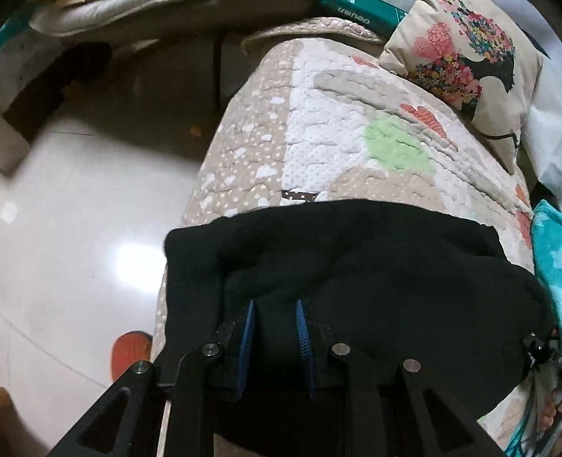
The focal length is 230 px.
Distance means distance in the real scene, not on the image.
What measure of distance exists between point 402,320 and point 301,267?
0.07m

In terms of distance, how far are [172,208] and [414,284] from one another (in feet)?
1.67

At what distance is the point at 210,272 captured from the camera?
4.74 inches

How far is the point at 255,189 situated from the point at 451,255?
0.15 m

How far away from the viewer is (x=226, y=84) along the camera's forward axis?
1.656ft

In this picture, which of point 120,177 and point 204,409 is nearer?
point 204,409

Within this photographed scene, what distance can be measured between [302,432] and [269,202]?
0.483 ft

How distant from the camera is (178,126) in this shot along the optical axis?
1.900 ft

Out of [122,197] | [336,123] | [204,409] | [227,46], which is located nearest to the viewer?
[204,409]

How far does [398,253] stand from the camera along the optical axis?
136 millimetres

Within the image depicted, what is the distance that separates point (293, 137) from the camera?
182 millimetres

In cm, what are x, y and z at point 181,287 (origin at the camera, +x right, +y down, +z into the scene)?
(-5.5, 3.2, 11.8)

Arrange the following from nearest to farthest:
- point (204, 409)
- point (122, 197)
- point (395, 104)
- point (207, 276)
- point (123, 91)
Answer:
point (204, 409)
point (207, 276)
point (395, 104)
point (122, 197)
point (123, 91)

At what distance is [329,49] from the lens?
0.875 feet

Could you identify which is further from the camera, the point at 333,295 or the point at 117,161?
the point at 117,161

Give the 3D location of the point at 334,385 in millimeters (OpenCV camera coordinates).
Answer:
(17, 49, 61)

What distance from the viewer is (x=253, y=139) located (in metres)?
0.19

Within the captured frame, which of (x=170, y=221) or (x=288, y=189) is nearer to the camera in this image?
(x=288, y=189)

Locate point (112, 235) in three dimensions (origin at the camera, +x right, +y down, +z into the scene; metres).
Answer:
(-0.386, 0.011, 0.436)

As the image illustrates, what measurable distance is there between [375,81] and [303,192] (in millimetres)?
223

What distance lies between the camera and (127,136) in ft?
1.74

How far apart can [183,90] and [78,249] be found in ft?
1.93

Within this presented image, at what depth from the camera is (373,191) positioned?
16.9 cm
